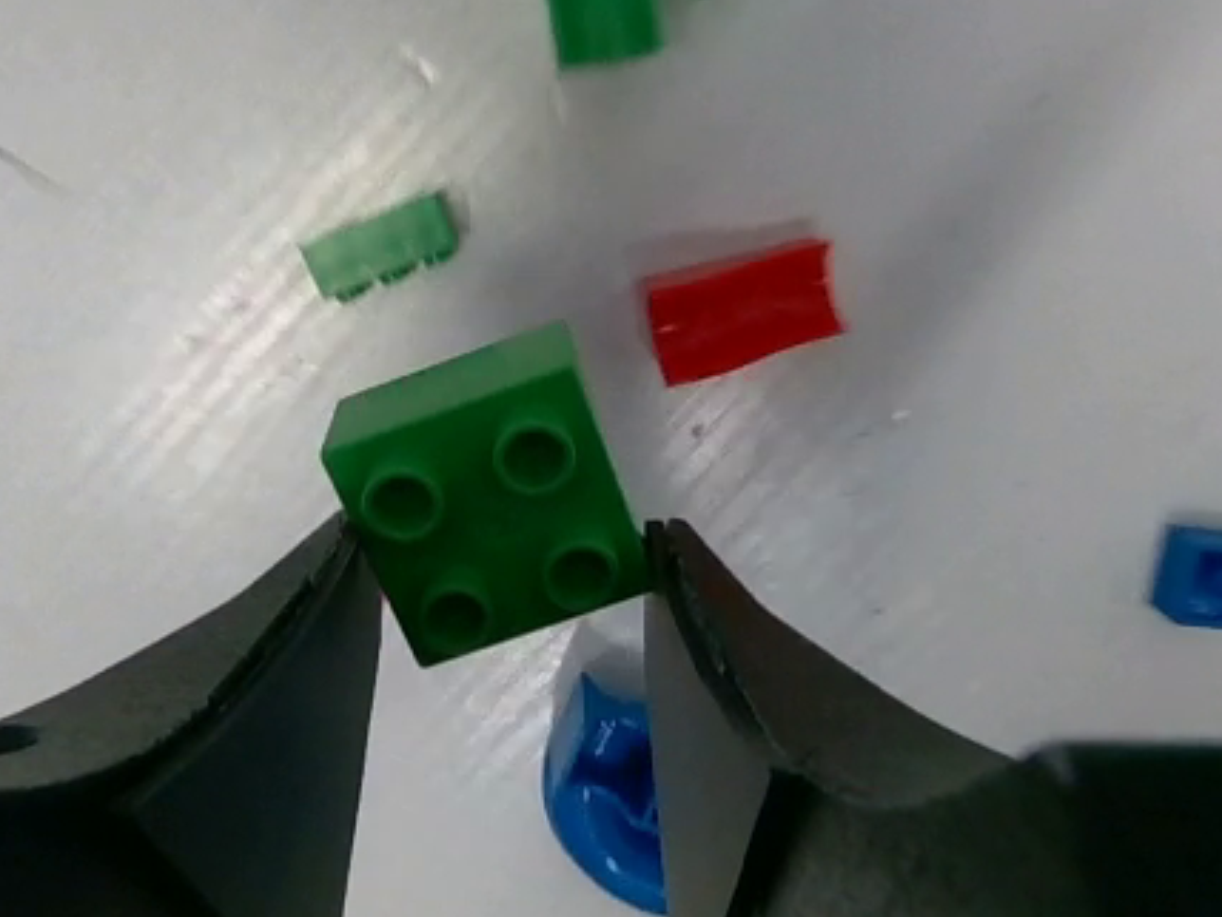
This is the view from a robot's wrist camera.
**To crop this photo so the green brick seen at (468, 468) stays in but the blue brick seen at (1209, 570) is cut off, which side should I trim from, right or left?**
right

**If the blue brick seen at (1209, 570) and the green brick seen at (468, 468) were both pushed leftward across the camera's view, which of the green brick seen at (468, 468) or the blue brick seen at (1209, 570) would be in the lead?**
the green brick

